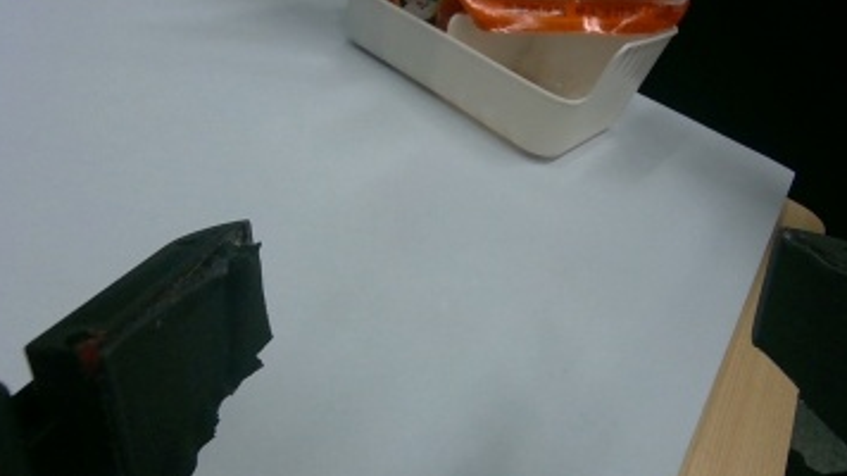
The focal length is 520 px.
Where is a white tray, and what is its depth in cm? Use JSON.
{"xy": [569, 103], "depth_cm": 32.9}
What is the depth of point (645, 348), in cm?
25.7
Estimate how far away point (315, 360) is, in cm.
20.3
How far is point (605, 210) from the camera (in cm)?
34.1
